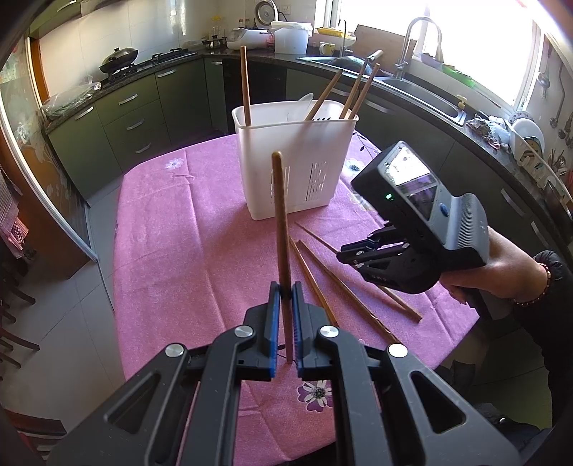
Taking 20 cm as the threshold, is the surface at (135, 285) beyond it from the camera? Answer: Yes
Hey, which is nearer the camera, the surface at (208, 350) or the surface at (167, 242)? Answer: surface at (208, 350)
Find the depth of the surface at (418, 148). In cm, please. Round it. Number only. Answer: 65
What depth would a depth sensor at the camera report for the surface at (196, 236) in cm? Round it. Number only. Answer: 31
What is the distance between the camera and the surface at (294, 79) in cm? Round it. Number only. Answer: 86
